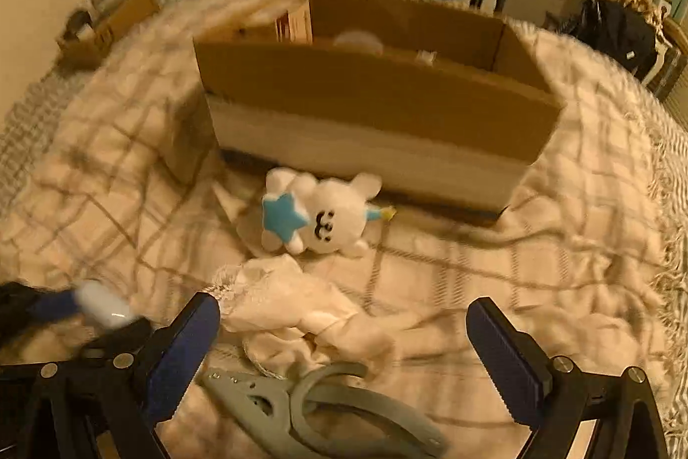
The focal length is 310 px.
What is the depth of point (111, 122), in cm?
23.6
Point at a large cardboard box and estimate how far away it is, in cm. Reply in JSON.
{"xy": [450, 112], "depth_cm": 14.6}
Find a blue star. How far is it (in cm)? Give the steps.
Location: (282, 219)
Edge pixels: (270, 199), (292, 235)
Apparent size = √((292 - 270)² + (235 - 199)²) = 42 px
Physical size ≈ 2.4 cm
Distance from the camera = focal length · physical size / apparent size = 310 · 2.4 / 42 = 17.7 cm
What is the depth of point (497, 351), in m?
0.079
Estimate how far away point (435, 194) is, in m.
0.192
